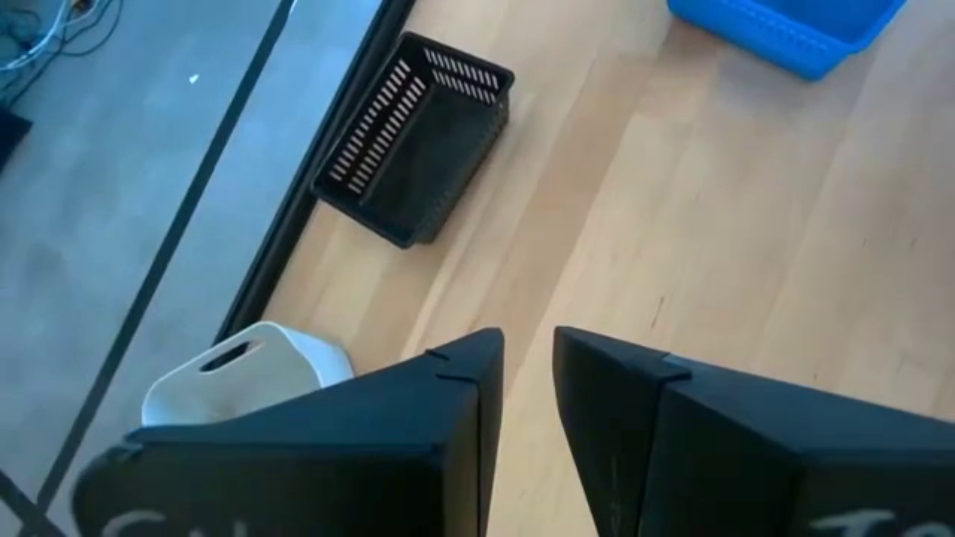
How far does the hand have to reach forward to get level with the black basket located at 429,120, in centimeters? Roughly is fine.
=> 36 cm.
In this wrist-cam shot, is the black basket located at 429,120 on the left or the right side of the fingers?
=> Left.
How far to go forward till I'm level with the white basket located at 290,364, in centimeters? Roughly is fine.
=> 24 cm.
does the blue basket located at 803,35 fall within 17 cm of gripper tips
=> No.
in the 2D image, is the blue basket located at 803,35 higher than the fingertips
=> Yes.
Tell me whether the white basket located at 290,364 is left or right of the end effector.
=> Left.
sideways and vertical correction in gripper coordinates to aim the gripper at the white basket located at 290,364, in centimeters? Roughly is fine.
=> Left by 17 cm, down by 15 cm.
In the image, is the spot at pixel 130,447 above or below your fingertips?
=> Below.
